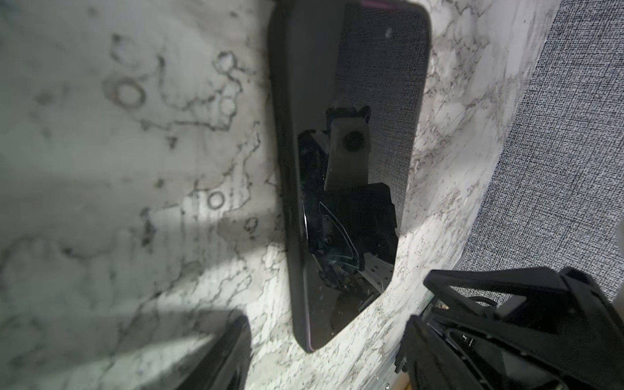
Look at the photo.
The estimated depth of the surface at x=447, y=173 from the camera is ten inches.
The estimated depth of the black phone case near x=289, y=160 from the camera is three inches.
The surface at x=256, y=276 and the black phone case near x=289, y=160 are two inches apart.
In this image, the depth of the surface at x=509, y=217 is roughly twenty-two inches.
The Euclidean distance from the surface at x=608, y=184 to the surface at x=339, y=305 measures twenty-seven inches.
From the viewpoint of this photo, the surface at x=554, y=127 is nineteen inches away.
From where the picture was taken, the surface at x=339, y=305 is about five inches away.
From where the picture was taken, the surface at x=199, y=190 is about three inches away.
